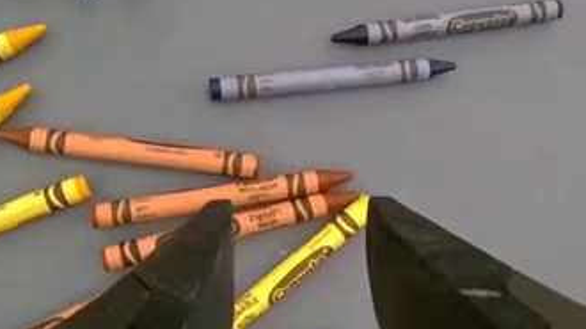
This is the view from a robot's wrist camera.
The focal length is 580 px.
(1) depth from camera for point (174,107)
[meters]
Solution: 0.204 m
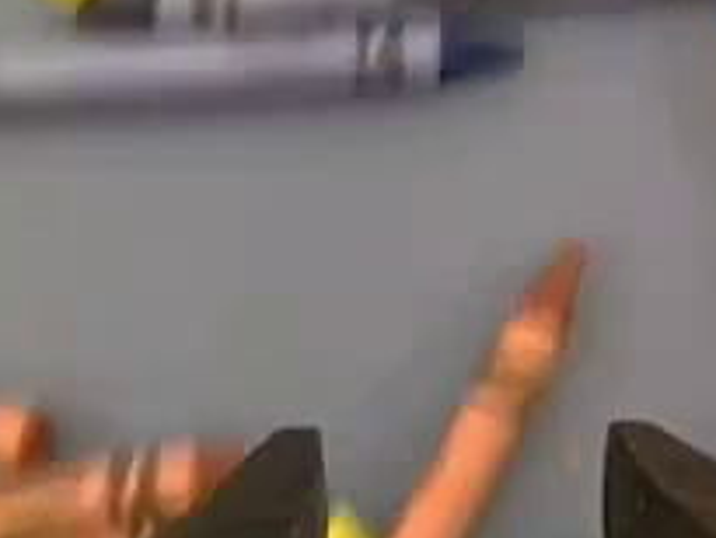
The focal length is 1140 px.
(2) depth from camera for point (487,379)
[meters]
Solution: 0.146 m
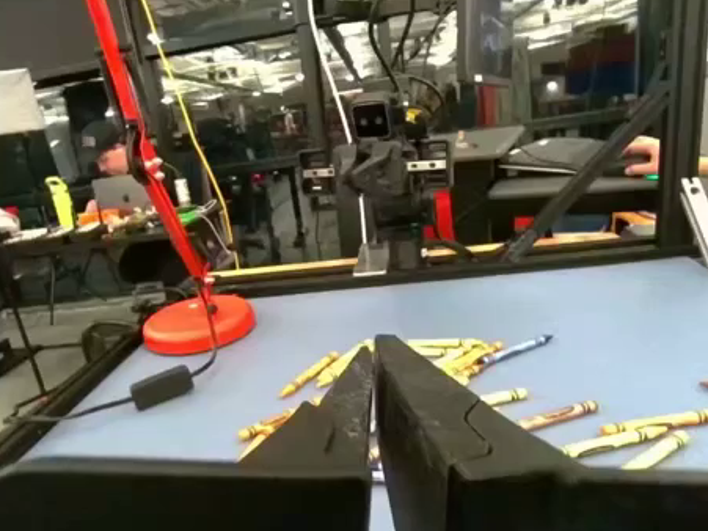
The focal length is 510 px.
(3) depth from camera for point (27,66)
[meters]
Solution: 3.191 m
